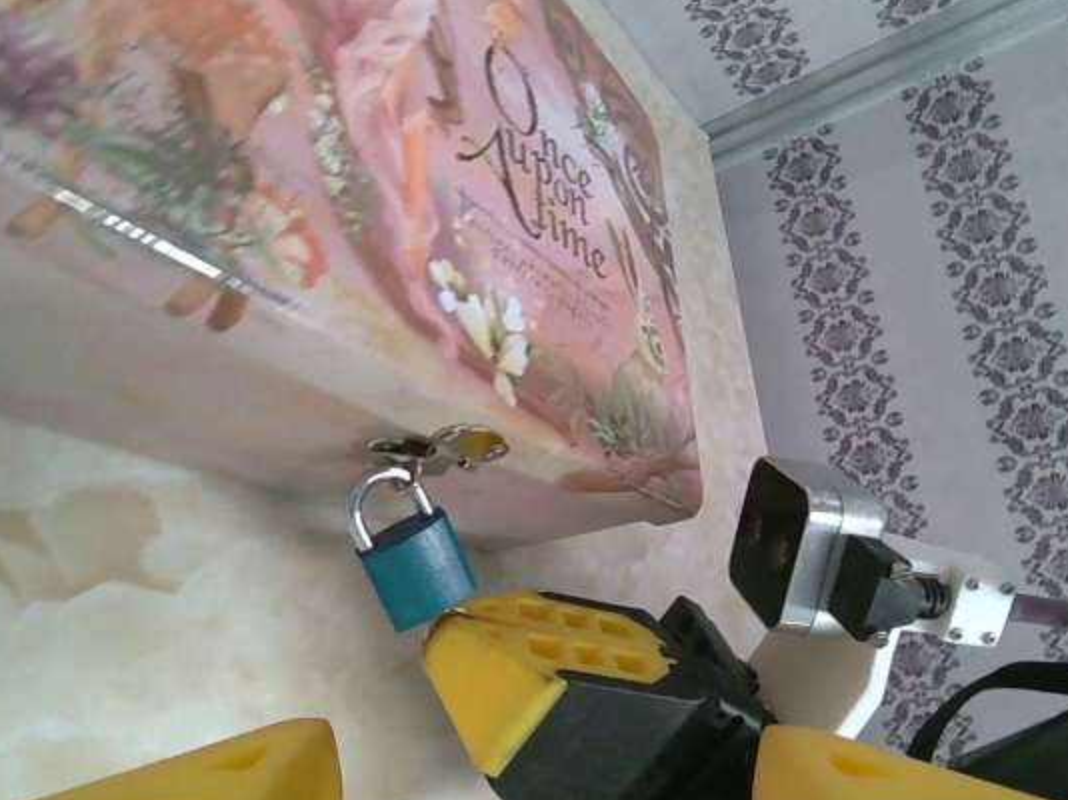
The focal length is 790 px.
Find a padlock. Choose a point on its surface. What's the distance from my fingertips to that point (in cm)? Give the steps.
Where the fingertips would meet: at (547, 763), depth ≈ 9.4 cm
Padlock: at (415, 561), depth ≈ 19.4 cm
Ahead = object depth - fingertip depth = 19.4 - 9.4 = 10.0 cm
Right of the fingertips ≈ -3.2 cm
Down from the fingertips ≈ -1.4 cm
Total distance = √(ahead² + right² + down²) = √(10.0² + (-3.2)² + (-1.4)²) = 10.6 cm
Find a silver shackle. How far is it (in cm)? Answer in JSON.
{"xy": [387, 475], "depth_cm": 19.7}
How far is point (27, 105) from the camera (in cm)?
10.0
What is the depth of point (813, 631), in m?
0.209
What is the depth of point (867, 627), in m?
0.193
